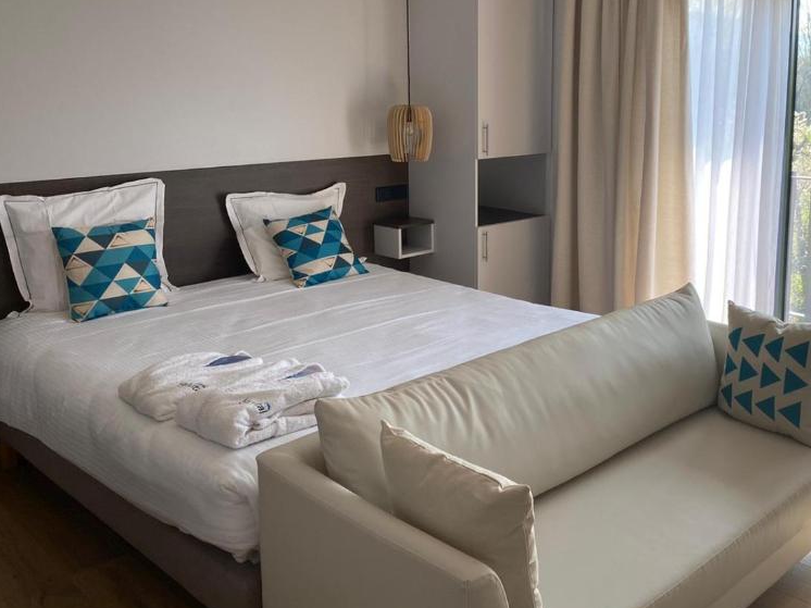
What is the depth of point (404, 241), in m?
4.80
